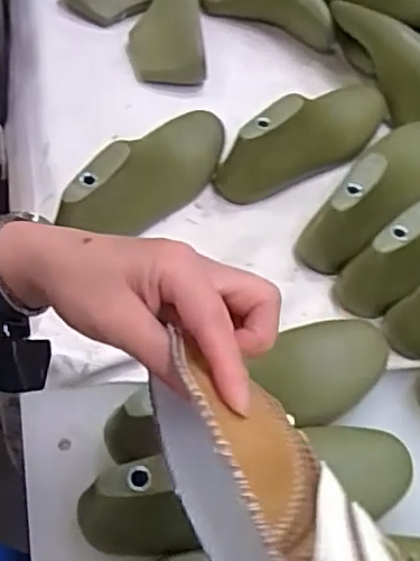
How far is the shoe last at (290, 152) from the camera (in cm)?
71.2
